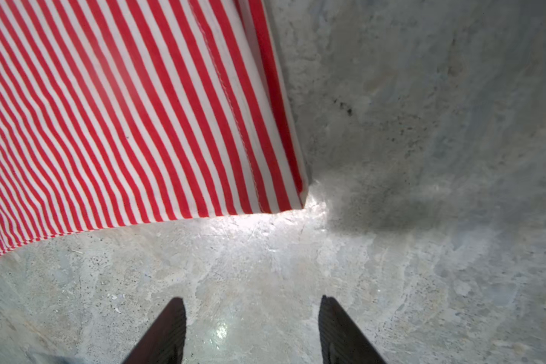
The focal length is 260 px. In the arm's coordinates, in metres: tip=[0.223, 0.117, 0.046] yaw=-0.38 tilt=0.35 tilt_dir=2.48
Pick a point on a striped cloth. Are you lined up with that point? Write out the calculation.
Striped cloth: at (83, 98)
Where the gripper would land: (271, 242)
Error right in the picture ≈ -0.101 m
Error up in the picture ≈ 0.064 m
Picture right, in the arm's axes = (cos(yaw), sin(yaw)) = (cos(-0.38), sin(-0.38)) = (0.929, -0.371)
Picture up, in the arm's axes = (-sin(yaw), cos(yaw)) = (0.371, 0.929)
Move = error right × picture right + error up × picture up = -0.101 × (0.929, -0.371) + 0.064 × (0.371, 0.929) = (-0.070, 0.097) m
Target = tip + move = (0.223, 0.117) + (-0.070, 0.097) = (0.153, 0.214) m
Length of the move = √((-0.070)² + 0.097²) = 0.120 m
Lined up (within 0.02 m)? 0.120 ≥ 0.02, so no
